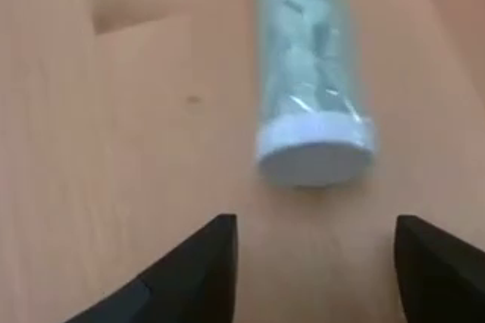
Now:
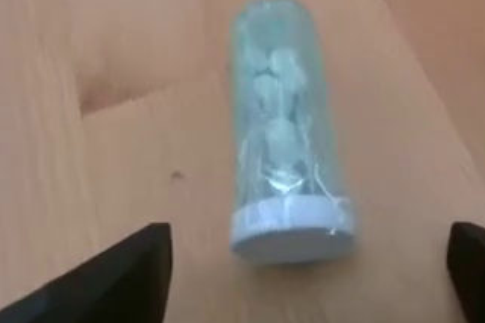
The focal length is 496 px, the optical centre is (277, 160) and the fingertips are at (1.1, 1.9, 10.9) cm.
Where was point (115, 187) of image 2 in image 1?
[132, 108]
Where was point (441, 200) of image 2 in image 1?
[448, 128]
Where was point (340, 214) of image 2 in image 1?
[363, 130]
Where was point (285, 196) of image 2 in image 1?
[311, 113]
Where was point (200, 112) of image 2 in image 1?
[216, 42]
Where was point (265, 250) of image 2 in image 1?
[291, 164]
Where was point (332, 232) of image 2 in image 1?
[357, 145]
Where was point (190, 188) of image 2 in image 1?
[207, 112]
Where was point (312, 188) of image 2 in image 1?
[338, 106]
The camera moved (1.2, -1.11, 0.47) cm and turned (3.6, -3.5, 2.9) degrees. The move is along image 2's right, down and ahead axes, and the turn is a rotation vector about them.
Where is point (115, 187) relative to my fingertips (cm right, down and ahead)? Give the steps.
Match in image 1: (132, 108)
Lens distortion: small
Corrected for the turn = (132, 108) rotated by (-3.6, 3.5, -2.9) degrees = (163, 146)
Shift in x = 163 - 115 = 48 px
Pixels from centre = 163 - 277 = -114 px
Depth = (focal length * move right - pixels from centre * move ahead) / shift = (496 * 1.2 - (-114) * 0.47) / 48 = (595.2 - (-53.58)) / 48 = 648.78 / 48 = 13.5 cm
Right of the camera = (x - centre x) * depth / focal length = (115 - 277) * 13.5 / 496 = -4.4 cm
Down from the camera = (y - centre y) * depth / focal length = (187 - 160) * 13.5 / 496 = 0.7 cm
From the fingertips = (right, down, depth) - fingertips = (-4.4, 0.7, 13.5) - (1.1, 1.9, 10.9) = (-5.5, -1.2, 2.6) cm
Is that point where the fingertips would close? no
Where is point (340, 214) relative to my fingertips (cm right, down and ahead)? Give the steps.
Match in image 1: (363, 130)
Lens distortion: small
Corrected for the turn = (363, 130) rotated by (-3.6, 3.5, -2.9) degrees = (394, 156)
Shift in y = 156 - 214 = -58 px
Pixels from centre = 156 - 160 = -4 px
Depth = (focal length * move down - pixels from centre * move ahead) / shift = (496 * (-1.11) - (-4) * 0.47) / (-58) = (-550.56 - (-1.88)) / (-58) = -548.68 / (-58) = 9.5 cm
Right of the camera = (x - centre x) * depth / focal length = (340 - 277) * 9.5 / 496 = 1.2 cm
Down from the camera = (y - centre y) * depth / focal length = (214 - 160) * 9.5 / 496 = 1.0 cm
From the fingertips = (right, down, depth) - fingertips = (1.2, 1.0, 9.5) - (1.1, 1.9, 10.9) = (0.1, -0.9, -1.4) cm
Is that point where the fingertips would close? maybe
